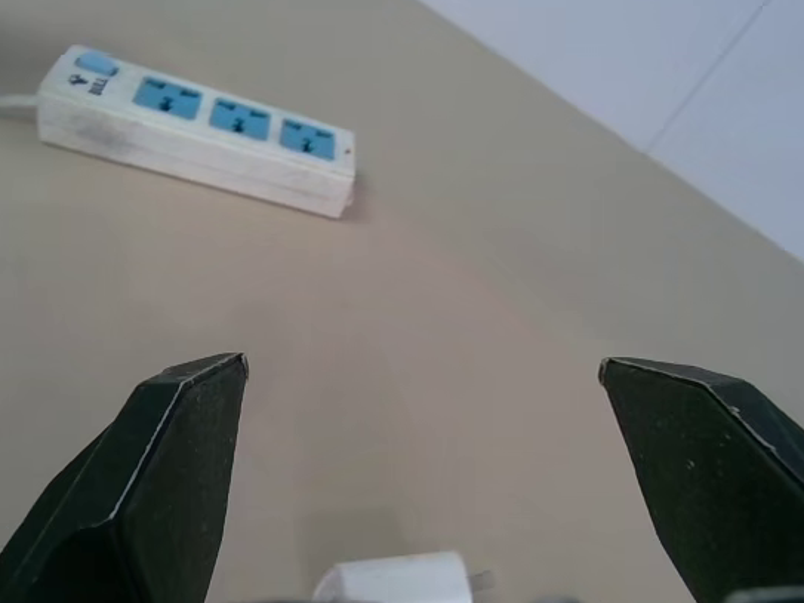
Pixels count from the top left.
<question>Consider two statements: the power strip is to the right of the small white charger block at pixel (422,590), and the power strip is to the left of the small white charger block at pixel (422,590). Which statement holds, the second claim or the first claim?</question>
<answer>the second claim</answer>
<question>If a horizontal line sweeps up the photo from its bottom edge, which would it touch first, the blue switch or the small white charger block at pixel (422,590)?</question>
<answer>the small white charger block</answer>
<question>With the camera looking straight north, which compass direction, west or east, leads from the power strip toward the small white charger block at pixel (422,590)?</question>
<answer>east</answer>
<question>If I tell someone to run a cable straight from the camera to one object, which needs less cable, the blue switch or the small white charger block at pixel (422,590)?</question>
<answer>the small white charger block</answer>
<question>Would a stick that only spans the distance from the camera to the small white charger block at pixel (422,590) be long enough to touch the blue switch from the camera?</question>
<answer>no</answer>
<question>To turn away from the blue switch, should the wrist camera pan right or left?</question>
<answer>right</answer>
